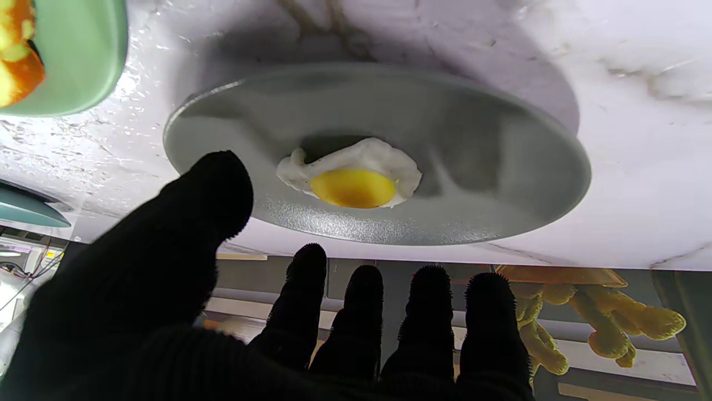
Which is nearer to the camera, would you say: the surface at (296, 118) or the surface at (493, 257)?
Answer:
the surface at (296, 118)
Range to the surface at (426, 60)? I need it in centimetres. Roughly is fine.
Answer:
9 centimetres
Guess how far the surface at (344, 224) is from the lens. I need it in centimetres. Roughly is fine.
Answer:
21 centimetres
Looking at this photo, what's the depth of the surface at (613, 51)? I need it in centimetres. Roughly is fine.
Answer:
8 centimetres
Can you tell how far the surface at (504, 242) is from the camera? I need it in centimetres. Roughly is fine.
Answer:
26 centimetres
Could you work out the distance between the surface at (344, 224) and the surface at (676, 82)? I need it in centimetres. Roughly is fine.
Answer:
16 centimetres
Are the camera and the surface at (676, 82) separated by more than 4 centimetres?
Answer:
yes
